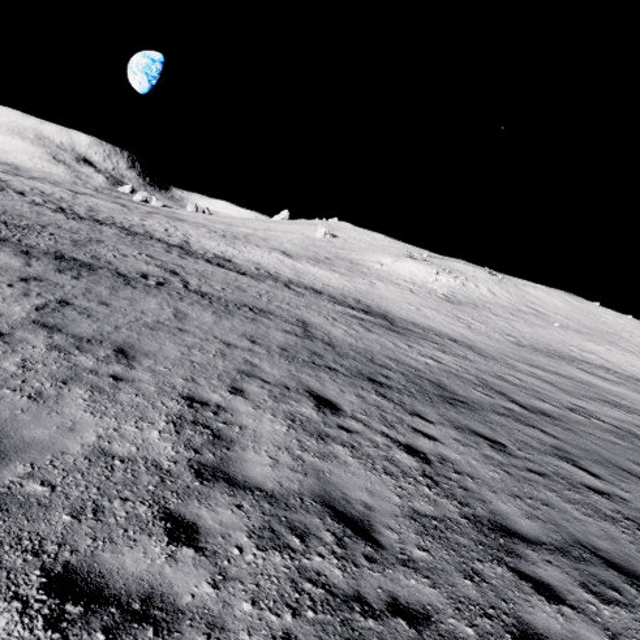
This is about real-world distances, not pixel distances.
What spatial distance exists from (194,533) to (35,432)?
2554 millimetres

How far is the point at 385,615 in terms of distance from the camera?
146 inches

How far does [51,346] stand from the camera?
8017mm

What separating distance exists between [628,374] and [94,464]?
135ft

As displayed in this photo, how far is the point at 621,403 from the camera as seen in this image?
2131 centimetres

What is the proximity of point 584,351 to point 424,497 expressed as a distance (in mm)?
40267

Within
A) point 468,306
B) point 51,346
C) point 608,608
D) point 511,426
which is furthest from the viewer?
point 468,306

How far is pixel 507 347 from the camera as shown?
3113 centimetres

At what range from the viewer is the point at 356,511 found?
533 cm

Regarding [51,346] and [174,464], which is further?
[51,346]

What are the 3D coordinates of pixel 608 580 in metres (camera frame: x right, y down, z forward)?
(3.80, 3.44, 5.17)

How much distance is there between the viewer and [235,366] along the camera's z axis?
31.8 feet

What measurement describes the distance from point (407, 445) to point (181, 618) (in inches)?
214

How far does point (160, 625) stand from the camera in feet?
10.4

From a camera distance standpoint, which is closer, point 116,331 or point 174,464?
point 174,464

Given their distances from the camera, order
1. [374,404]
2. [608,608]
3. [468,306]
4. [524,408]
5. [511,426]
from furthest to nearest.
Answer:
[468,306], [524,408], [511,426], [374,404], [608,608]

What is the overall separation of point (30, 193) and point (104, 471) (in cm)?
4553

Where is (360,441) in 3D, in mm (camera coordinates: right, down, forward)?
(757, 2215, 7527)

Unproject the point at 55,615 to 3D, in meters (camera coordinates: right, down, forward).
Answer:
(-1.84, 2.08, 3.06)

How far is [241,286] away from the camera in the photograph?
895 inches

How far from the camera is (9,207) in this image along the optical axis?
26288 millimetres

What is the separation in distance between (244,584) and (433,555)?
90.7 inches

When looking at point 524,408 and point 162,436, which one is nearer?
point 162,436
